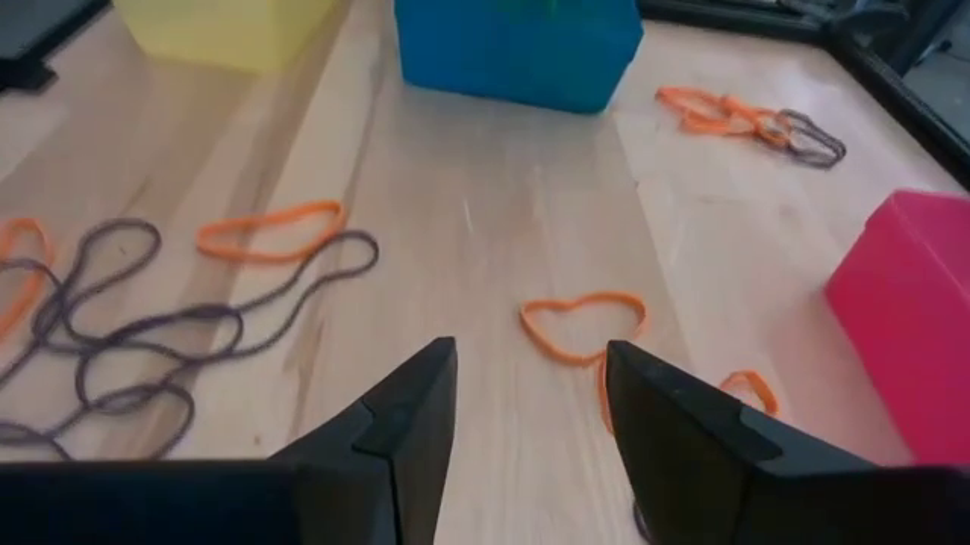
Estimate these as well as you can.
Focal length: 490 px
**Question:** Would a leftward move of the gripper carry it away from the yellow basket at x=244, y=35? Return a boolean.
**Answer:** false

**Question:** Imagine someone sliding the yellow basket at x=244, y=35 over to the blue basket at x=531, y=52. Right or left, in the image?
**Answer:** right

**Question:** Can you tell me whether moving the gripper 60 cm forward would leave its fingertips short of the blue basket at x=531, y=52? Return a boolean.
**Answer:** false

